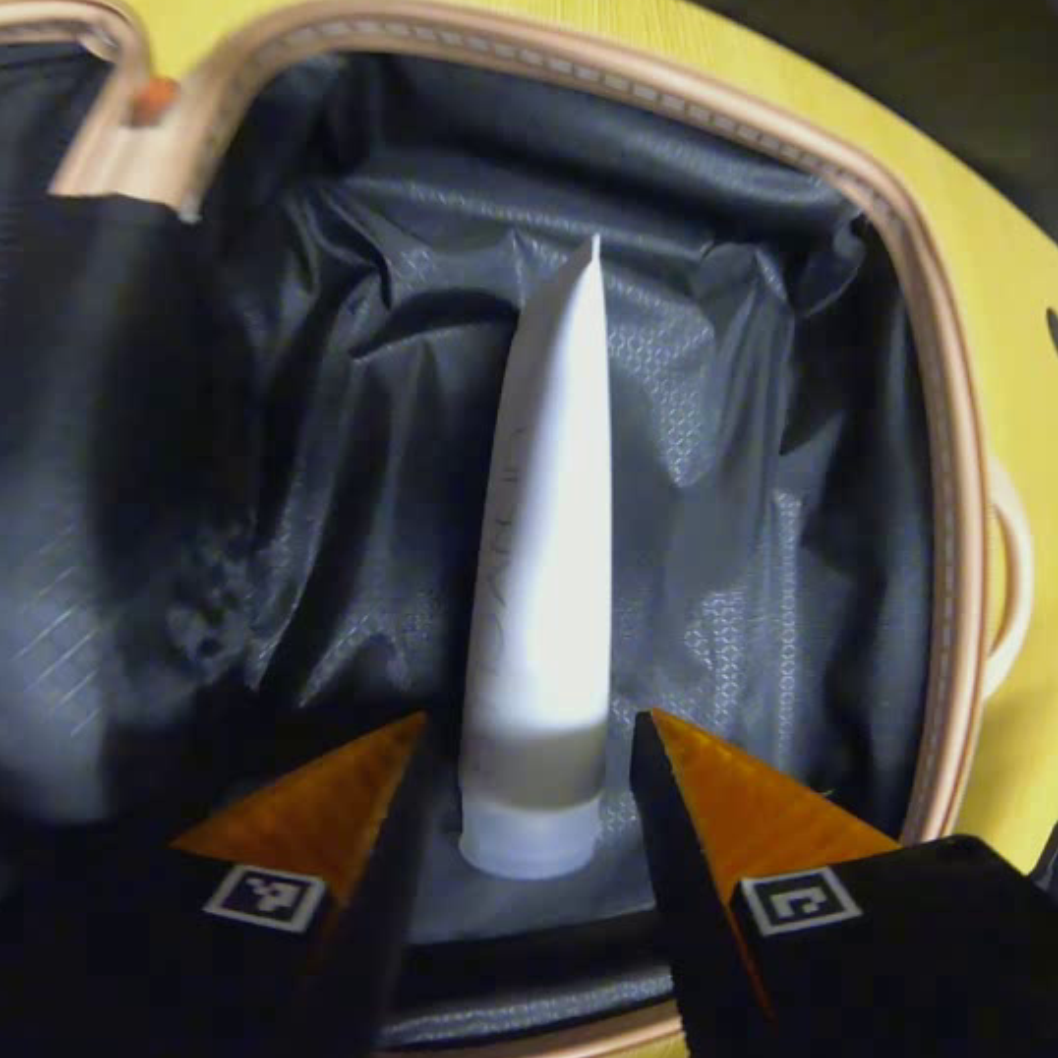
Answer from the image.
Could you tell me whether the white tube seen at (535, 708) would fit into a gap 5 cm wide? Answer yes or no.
yes
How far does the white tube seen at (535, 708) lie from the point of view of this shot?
The depth is 12.1 cm.
